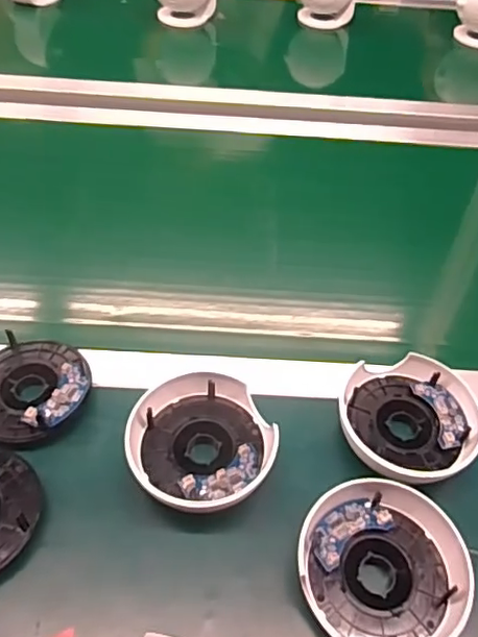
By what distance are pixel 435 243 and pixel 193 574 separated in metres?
0.84

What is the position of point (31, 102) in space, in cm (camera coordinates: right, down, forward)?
(-33.2, -35.0, 93.6)

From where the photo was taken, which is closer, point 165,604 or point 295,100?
point 165,604

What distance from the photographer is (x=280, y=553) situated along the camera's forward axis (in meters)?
0.45

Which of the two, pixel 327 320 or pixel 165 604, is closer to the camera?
pixel 165 604

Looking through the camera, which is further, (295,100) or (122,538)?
(295,100)

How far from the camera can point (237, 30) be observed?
1.62 metres

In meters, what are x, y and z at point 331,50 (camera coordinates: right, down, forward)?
(0.182, -0.528, 1.116)

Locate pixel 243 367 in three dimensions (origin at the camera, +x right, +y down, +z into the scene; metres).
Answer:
(0.005, 0.045, 0.561)

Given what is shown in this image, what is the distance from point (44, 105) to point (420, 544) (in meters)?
0.86

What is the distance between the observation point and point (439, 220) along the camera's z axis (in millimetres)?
1072

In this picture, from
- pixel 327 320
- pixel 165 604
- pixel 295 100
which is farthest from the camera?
pixel 295 100

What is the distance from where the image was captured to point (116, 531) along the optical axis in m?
0.46

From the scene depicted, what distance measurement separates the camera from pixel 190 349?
0.57 meters

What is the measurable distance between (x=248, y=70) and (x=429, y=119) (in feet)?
2.92

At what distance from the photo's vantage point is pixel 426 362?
1.699 ft

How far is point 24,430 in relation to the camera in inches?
19.43

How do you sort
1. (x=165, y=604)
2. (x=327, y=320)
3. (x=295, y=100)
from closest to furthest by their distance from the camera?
(x=165, y=604), (x=327, y=320), (x=295, y=100)

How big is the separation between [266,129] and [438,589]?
849 mm

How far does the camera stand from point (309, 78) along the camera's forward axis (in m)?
1.15

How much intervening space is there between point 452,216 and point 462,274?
0.383 feet

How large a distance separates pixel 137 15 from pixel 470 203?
74.3cm

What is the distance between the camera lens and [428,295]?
45.45 inches
